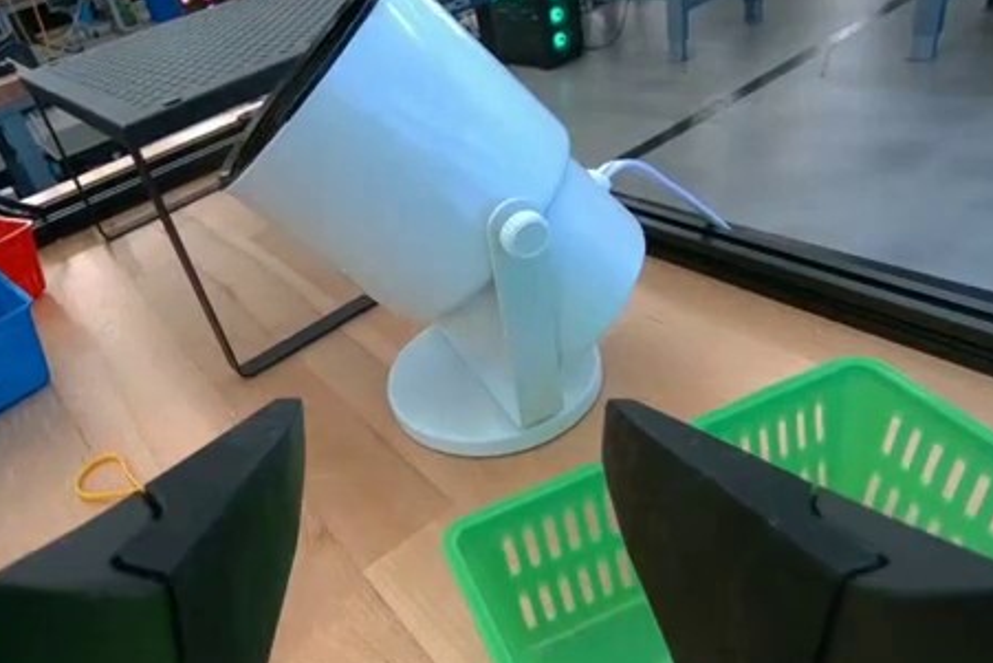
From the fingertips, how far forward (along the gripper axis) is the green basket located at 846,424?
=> about 11.2 cm
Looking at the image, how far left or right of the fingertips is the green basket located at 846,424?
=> right: 13.8 cm
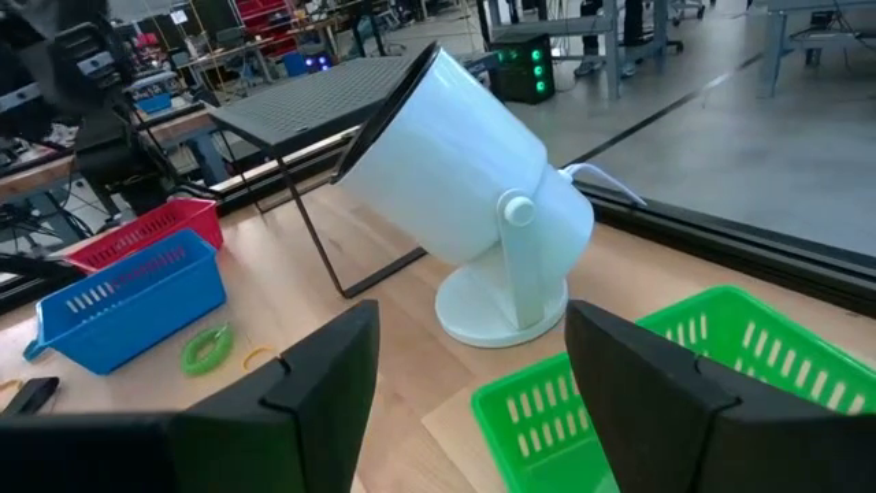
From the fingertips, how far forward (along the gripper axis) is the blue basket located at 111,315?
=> about 24.0 cm
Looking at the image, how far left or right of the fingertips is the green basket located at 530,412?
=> right: 3.6 cm
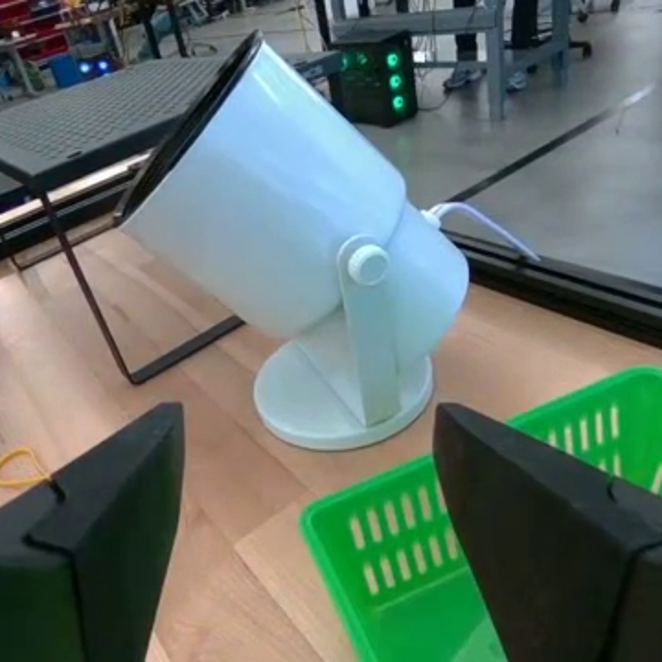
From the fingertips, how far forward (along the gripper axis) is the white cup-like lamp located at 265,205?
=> about 14.2 cm
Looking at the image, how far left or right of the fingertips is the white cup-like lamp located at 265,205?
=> left: 0.9 cm
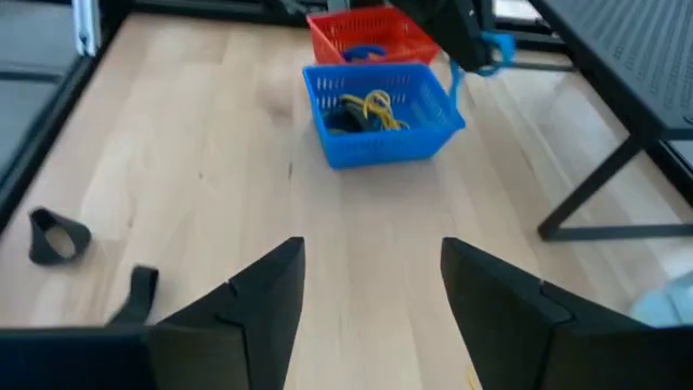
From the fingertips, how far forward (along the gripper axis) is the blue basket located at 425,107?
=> about 33.5 cm
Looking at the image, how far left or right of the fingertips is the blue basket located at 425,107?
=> right: 8.3 cm
